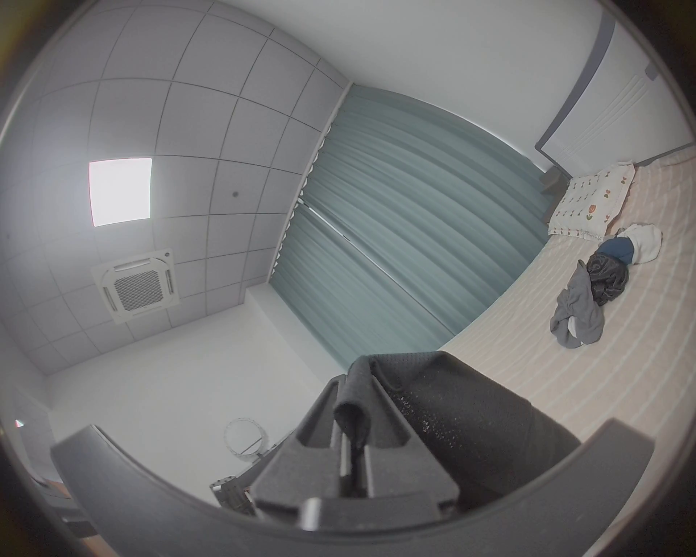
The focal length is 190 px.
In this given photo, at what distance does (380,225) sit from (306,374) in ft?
7.390

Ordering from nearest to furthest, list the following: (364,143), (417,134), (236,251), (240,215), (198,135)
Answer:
(198,135) → (417,134) → (364,143) → (240,215) → (236,251)

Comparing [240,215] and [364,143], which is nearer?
[364,143]

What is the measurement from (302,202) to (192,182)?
1417 mm

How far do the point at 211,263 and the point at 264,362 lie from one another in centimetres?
160.2

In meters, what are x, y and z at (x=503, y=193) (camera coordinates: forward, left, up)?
(1.215, -1.325, 0.725)

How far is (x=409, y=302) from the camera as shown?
6.357ft

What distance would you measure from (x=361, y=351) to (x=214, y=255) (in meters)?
2.304

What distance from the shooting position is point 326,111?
5.768 ft

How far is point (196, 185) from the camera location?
1370 mm

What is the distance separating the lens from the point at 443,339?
1808 mm

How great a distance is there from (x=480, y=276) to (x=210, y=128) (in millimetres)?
2726

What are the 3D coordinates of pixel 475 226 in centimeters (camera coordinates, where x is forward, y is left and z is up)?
(142.2, -113.0, 46.3)

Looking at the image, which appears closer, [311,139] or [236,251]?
[311,139]

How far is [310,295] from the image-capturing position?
277.8 centimetres

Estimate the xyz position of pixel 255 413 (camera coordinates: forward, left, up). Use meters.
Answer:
(1.982, 1.202, -1.749)

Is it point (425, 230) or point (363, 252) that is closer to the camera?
point (425, 230)

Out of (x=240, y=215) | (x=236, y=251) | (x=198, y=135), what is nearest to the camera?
(x=198, y=135)

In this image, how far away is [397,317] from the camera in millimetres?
2056

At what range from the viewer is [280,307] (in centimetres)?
304.3

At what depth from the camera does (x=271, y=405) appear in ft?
7.044

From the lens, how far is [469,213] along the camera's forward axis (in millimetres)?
1427

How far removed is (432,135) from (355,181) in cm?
93.9
